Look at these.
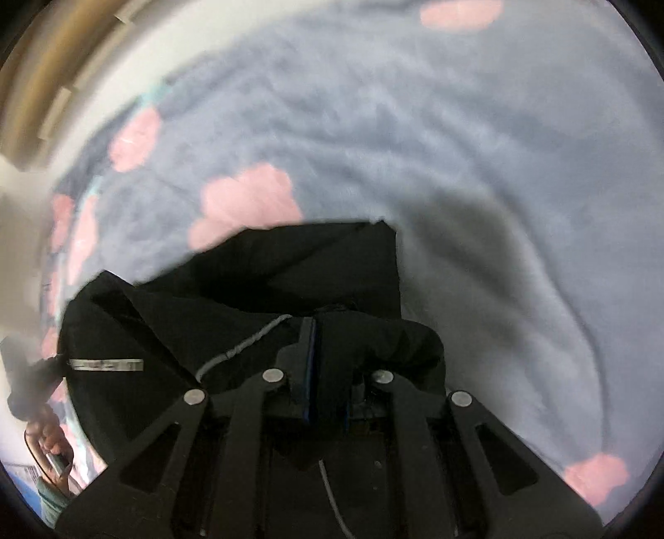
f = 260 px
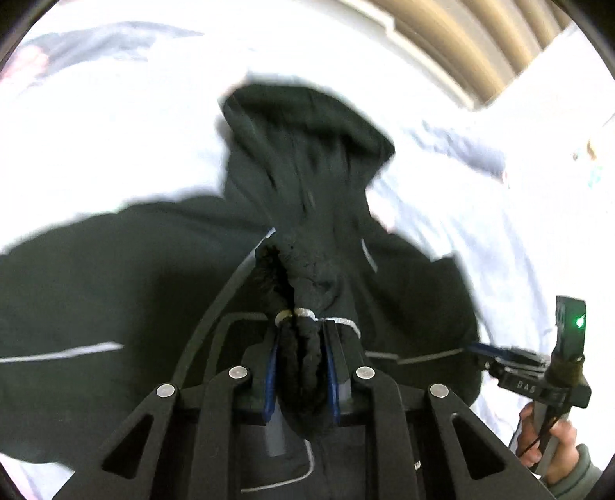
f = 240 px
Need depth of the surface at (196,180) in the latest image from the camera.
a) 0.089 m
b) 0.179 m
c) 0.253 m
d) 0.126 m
c
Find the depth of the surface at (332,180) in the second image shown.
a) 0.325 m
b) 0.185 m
a
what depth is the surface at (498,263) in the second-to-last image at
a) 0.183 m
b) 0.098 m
a
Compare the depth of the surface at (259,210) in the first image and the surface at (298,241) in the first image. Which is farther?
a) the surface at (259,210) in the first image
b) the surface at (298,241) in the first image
a
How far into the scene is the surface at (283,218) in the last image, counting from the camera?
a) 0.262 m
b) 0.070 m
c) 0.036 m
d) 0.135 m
a
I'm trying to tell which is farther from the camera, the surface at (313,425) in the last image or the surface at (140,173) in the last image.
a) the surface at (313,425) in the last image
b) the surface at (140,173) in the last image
b
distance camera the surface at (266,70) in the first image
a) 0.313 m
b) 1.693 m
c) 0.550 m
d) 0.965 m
a
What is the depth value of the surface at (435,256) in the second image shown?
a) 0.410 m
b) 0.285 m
a
